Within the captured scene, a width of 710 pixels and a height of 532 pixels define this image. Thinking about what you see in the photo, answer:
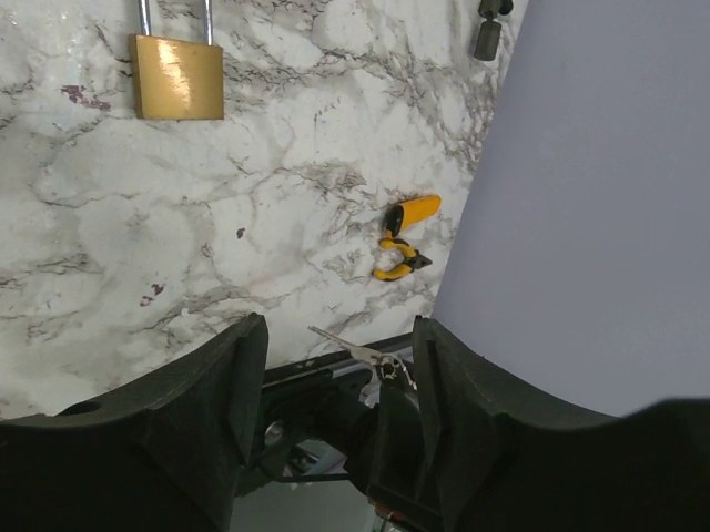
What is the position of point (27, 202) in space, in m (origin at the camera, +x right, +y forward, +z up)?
(-0.179, 0.232, 0.037)

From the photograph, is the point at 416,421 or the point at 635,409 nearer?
the point at 416,421

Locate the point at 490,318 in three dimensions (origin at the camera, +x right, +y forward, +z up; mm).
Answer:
(220, 725, -79)

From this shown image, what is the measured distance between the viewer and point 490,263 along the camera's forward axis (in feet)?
2.373

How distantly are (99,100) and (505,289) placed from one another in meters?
0.620

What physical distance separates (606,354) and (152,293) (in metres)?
0.614

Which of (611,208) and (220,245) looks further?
(611,208)

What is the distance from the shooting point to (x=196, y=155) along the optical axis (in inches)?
11.94

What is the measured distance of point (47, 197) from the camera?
9.39 inches

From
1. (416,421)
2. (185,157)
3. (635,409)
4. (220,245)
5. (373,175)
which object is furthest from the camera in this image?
(635,409)

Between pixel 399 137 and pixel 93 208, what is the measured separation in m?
0.337

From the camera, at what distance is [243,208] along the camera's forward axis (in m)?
0.352

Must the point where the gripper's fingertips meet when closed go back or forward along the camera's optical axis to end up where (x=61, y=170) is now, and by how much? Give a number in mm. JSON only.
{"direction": "forward", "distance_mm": 91}

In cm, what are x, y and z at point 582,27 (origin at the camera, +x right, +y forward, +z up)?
(33.7, 64.6, 36.7)

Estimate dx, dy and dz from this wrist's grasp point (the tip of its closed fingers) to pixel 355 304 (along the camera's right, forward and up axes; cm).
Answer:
(0.3, 39.2, -2.2)

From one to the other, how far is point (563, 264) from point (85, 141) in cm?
63.1

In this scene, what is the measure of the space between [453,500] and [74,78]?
0.269 metres

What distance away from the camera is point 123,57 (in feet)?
0.806

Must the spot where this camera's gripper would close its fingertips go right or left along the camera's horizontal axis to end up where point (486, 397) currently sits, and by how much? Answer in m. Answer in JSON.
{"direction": "right", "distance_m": 0.029}

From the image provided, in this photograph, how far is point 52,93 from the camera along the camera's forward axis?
225 mm

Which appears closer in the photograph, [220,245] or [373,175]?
[220,245]

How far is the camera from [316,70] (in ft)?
1.199

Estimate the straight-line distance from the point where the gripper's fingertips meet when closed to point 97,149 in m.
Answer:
0.199

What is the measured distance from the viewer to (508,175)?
0.706 m

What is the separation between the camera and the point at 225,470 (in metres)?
0.102

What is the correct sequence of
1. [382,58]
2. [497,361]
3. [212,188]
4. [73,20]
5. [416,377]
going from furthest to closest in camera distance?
[497,361], [382,58], [212,188], [73,20], [416,377]

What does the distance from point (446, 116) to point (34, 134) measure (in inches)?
18.38
